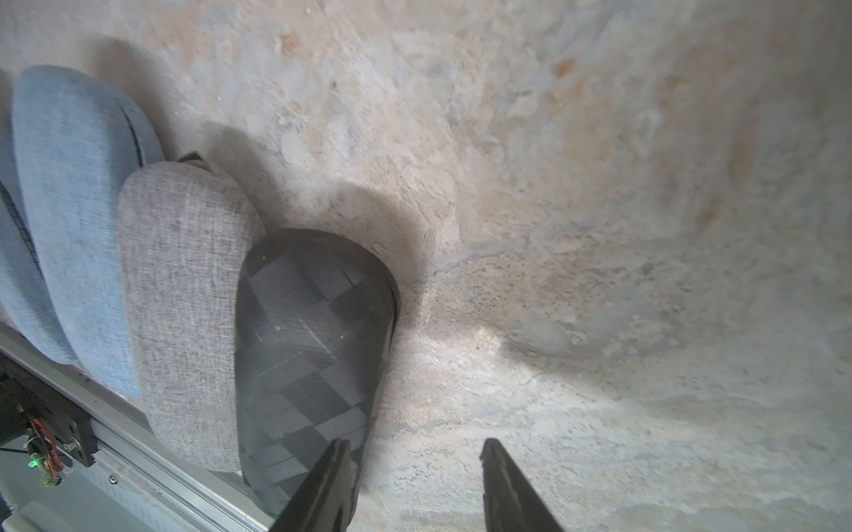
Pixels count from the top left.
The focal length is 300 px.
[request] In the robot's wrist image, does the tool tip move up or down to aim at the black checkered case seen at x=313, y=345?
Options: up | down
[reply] up
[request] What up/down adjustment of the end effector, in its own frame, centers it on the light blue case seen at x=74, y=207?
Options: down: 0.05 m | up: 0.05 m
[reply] up: 0.05 m
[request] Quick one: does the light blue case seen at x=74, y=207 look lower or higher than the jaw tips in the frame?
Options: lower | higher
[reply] higher
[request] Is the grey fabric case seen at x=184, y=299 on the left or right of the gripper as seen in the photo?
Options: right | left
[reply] left
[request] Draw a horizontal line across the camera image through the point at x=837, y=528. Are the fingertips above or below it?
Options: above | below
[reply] above
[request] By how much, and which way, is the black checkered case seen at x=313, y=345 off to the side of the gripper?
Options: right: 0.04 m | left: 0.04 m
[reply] left: 0.04 m
